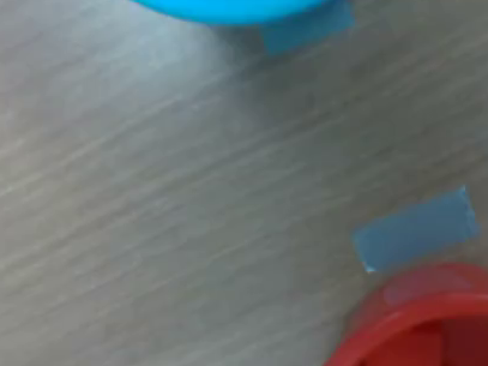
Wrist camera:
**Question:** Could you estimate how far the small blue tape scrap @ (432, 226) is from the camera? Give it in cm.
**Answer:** approximately 26.2 cm

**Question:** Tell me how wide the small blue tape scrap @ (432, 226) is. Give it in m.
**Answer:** approximately 0.019 m

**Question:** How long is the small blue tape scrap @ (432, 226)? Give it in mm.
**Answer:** approximately 44 mm

